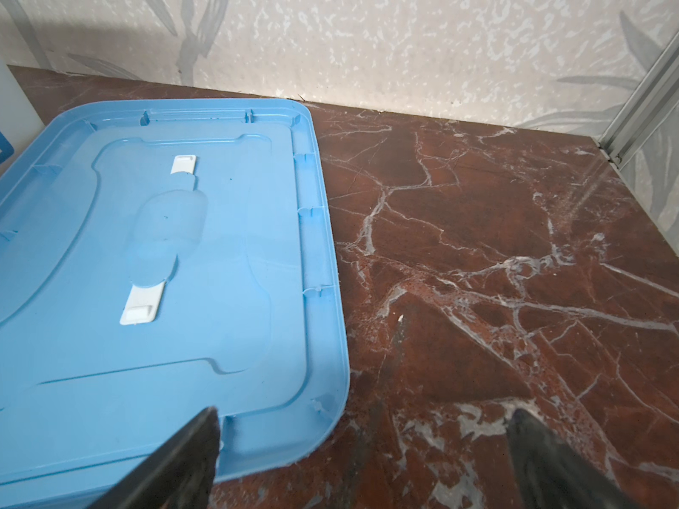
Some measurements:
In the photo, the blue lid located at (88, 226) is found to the left of the gripper.
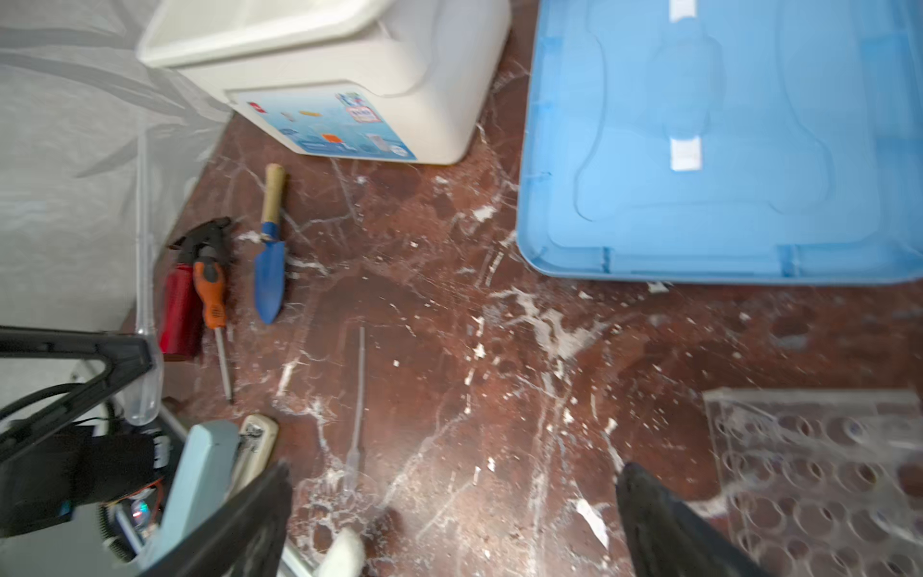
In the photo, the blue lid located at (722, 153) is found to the right of the gripper.
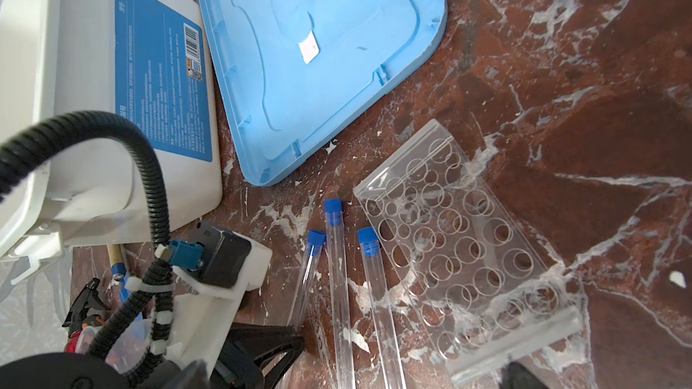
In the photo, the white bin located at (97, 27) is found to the left of the gripper.
